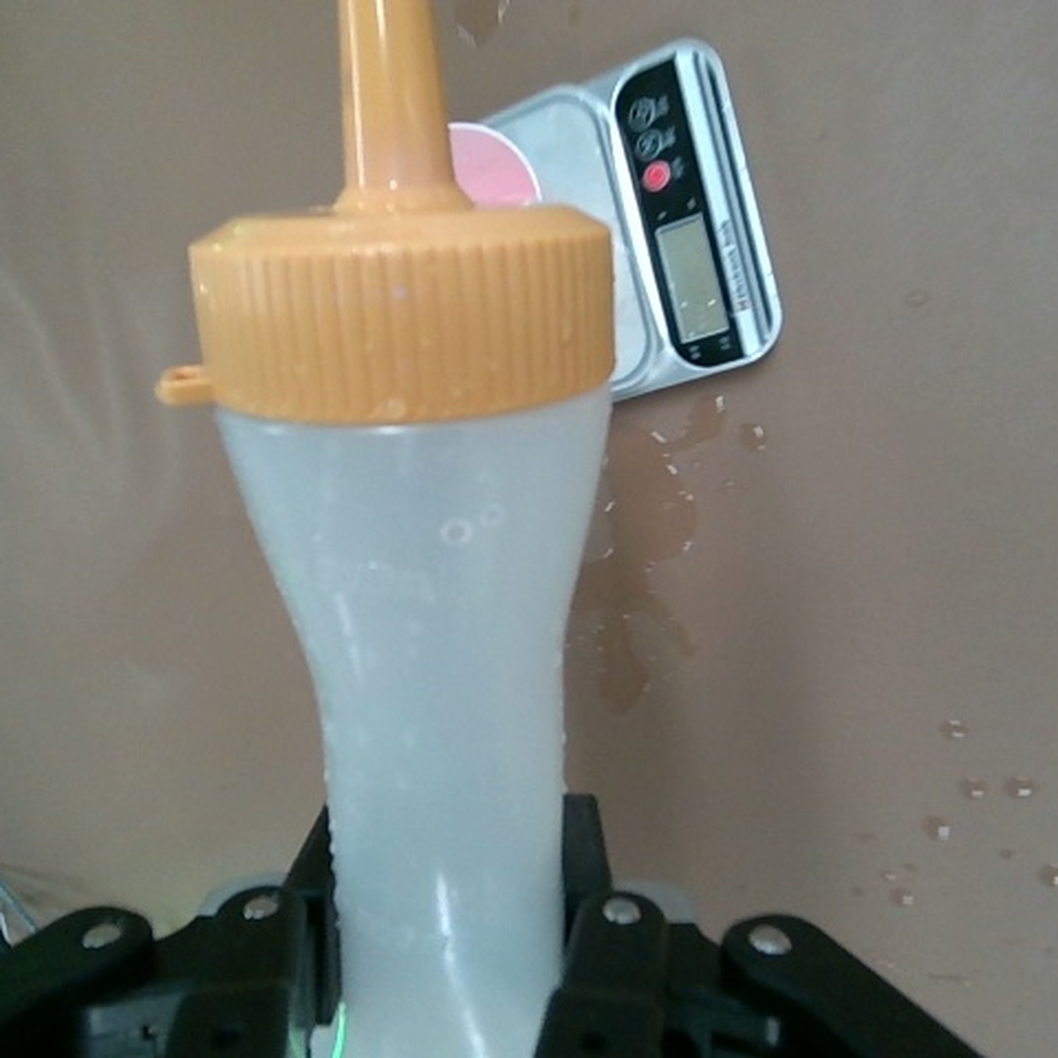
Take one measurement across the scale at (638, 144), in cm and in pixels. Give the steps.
Real span: about 14.9 cm
Edges: (597, 78), (708, 373)
Span in the image = sqrt((708 - 597)^2 + (373 - 78)^2) = 315 px
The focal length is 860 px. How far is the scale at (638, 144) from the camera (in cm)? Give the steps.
Distance = focal length * real span / span in the image = 860 * 14.9 / 315 = 40.7 cm
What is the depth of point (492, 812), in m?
0.116
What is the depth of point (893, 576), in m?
0.401
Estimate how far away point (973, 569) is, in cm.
38.7
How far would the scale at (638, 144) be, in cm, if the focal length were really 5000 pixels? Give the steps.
Distance = focal length * real span / span in the image = 5000 * 14.9 / 315 = 236.5 cm
